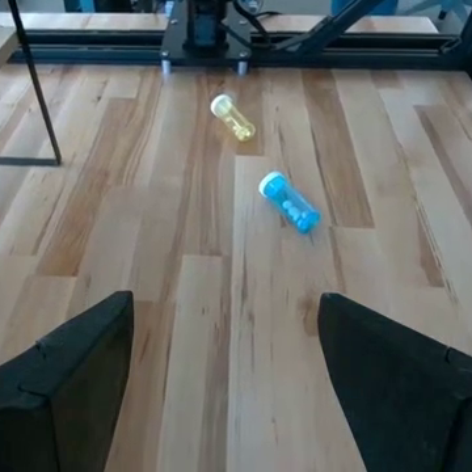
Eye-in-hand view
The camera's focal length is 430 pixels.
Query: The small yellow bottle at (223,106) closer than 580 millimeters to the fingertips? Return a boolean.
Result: True
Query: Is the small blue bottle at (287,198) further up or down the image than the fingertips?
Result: Up.
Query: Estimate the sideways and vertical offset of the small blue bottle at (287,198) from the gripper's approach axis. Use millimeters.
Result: 77 millimeters right, 46 millimeters down.
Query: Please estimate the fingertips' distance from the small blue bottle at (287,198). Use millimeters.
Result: Around 310 millimeters.
